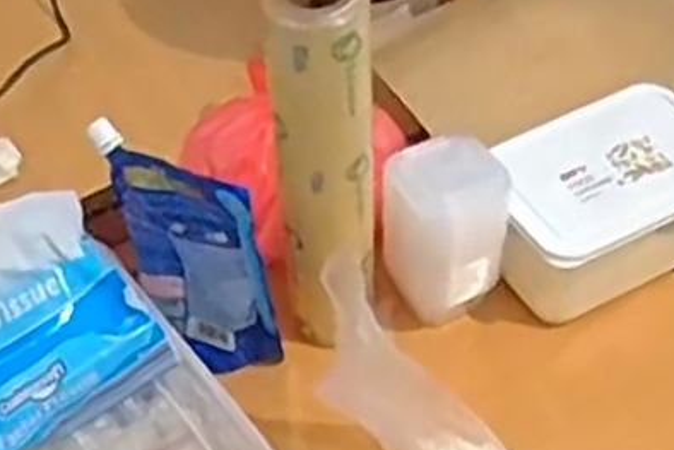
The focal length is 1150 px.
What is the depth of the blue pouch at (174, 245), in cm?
81.6
